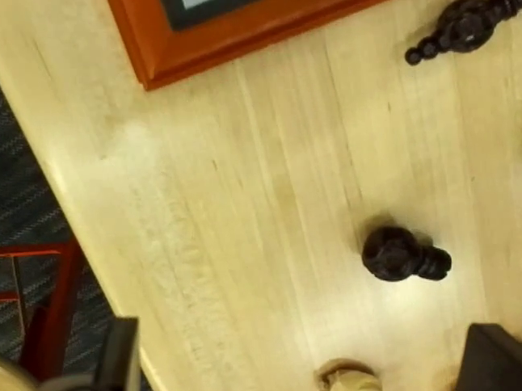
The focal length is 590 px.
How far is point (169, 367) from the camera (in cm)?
31.1
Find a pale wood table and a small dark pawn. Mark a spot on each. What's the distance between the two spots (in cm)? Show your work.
Pale wood table: at (234, 196), depth ≈ 27.1 cm
Small dark pawn: at (399, 253), depth ≈ 27.0 cm
Difference across the image ≈ 7.9 cm
Depth difference = 27.1 - 27.0 = 0.1 cm
Straight-line distance = √(difference across the image² + depth difference²) = √(7.9² + 0.1²) = 7.9 cm
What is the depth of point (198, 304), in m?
0.295
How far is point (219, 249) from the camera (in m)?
0.283
